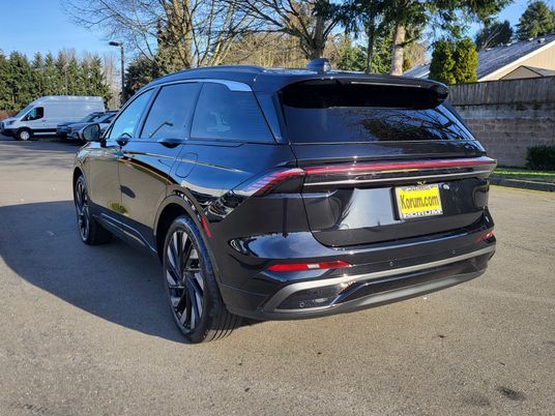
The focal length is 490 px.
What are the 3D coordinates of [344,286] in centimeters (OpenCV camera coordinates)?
(35, 42, 262)

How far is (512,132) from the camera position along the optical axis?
15706mm

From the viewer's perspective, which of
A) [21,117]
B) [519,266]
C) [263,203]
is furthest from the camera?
[21,117]

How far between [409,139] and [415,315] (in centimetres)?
145

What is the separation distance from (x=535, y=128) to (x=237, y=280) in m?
15.0

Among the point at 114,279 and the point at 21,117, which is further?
the point at 21,117

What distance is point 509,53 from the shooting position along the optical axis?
2952 cm

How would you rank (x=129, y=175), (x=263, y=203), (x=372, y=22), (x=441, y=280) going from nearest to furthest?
1. (x=263, y=203)
2. (x=441, y=280)
3. (x=129, y=175)
4. (x=372, y=22)

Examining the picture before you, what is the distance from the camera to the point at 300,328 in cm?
345

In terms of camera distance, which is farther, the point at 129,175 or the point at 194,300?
the point at 129,175

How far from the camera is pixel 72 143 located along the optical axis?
87.6ft

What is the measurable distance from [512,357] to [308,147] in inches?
72.8

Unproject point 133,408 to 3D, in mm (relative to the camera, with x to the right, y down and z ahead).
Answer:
(-732, 1015, 2516)

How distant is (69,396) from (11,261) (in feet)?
9.61

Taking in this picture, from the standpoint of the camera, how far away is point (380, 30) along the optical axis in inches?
636

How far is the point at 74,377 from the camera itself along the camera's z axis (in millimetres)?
2809

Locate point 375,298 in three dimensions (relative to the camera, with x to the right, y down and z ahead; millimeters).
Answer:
(542, 502, 2739)

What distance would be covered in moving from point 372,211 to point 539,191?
30.9ft

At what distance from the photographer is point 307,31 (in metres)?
19.6

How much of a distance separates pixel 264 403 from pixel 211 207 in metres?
1.10

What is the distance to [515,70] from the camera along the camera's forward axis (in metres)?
26.5

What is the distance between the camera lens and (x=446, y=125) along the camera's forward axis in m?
3.25
